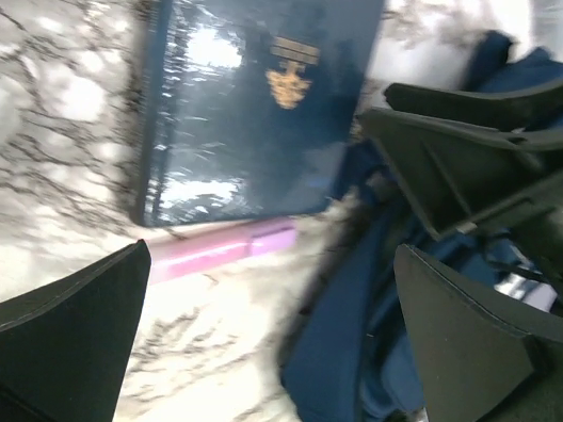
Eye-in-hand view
In this image, how far are the gripper's fingertips from the navy book near (263,25), in cm? -> Distance is 13.3 cm.
Where is the purple highlighter near (199,254) left-right relative to the gripper fingers, and how far, in cm? -> That's 5.0 cm to the left.
